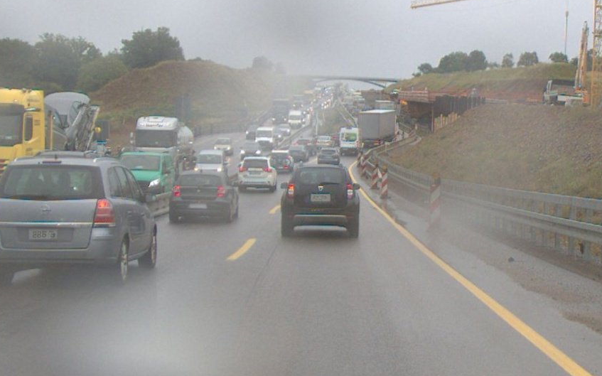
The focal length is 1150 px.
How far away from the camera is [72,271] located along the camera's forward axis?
46.2ft

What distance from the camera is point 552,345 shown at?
1044 cm

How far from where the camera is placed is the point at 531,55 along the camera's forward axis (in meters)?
10.6

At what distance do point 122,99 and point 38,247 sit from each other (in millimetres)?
1983

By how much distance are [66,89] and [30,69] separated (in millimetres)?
510

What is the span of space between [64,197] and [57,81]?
1353mm

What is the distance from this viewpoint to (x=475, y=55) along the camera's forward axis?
97.6ft

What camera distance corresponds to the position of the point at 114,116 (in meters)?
14.2

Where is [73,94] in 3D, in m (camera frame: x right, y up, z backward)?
(-2.79, 1.09, -14.24)

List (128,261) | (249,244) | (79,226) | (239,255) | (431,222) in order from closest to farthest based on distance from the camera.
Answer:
(79,226) → (128,261) → (239,255) → (249,244) → (431,222)

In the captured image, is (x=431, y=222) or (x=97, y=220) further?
(x=431, y=222)

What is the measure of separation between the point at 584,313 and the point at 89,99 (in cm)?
635

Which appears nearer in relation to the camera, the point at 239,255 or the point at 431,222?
the point at 239,255

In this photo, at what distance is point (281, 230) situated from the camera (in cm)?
2557

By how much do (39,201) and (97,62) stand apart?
69.3 inches

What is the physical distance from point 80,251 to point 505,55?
17.9 m

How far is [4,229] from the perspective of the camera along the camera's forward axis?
1412 centimetres

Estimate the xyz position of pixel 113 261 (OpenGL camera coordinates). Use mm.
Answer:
(-2303, -865, -14298)

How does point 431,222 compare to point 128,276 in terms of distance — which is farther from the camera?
point 431,222

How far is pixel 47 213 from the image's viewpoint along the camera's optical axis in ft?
46.1

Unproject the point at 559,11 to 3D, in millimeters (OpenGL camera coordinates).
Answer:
(2390, 1561, -10494)

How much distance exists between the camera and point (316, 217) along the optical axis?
83.6ft

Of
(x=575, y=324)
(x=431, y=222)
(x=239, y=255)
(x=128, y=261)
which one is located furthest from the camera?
(x=431, y=222)
